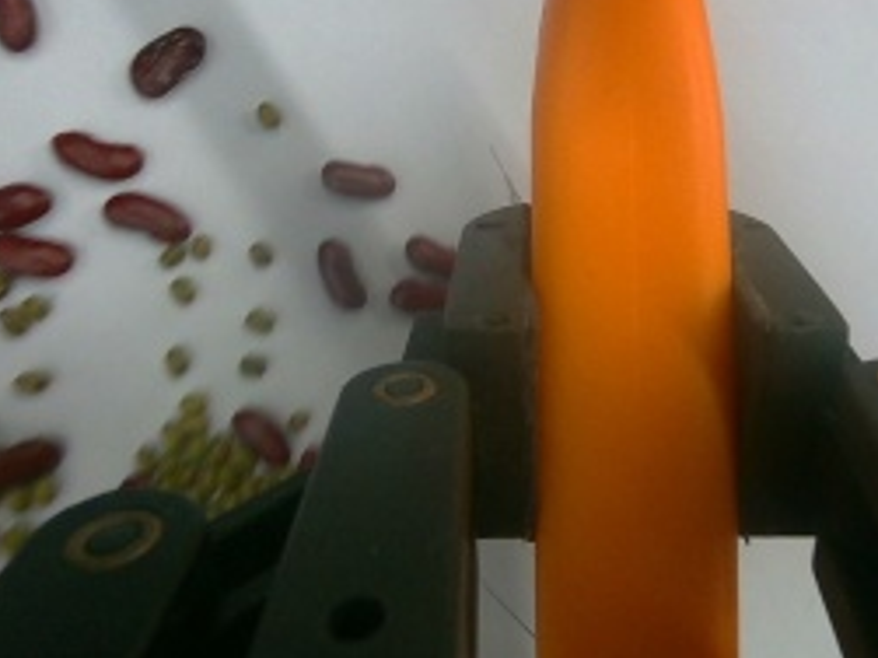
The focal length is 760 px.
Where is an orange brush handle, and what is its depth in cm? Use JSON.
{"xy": [631, 239], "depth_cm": 7.1}
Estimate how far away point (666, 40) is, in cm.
7.1
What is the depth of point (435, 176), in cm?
17.8
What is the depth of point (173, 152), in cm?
15.6
